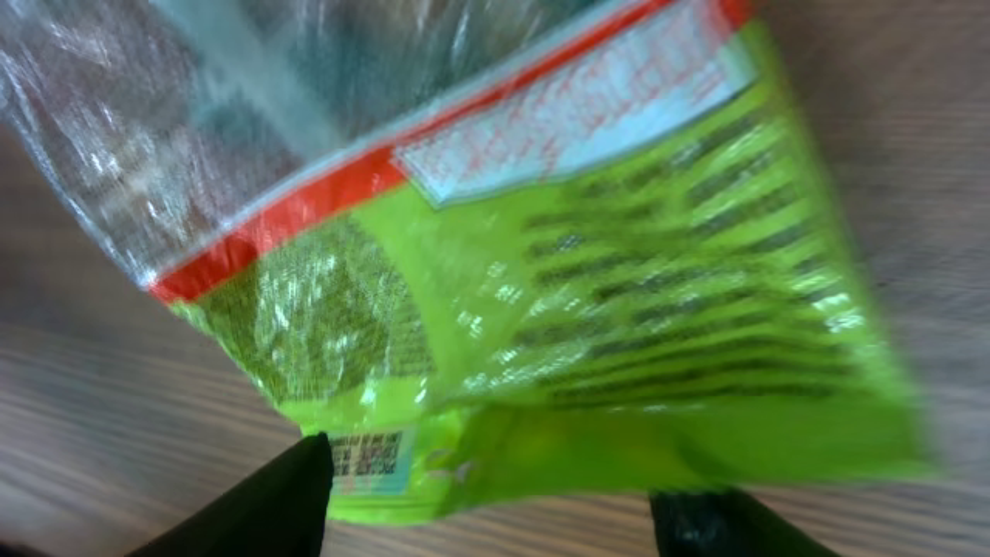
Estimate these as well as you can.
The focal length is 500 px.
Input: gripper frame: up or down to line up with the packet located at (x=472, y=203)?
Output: up
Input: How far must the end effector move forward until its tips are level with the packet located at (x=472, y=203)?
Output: 0.014 m
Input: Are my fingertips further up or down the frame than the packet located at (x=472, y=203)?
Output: down
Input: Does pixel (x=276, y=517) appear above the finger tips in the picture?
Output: no
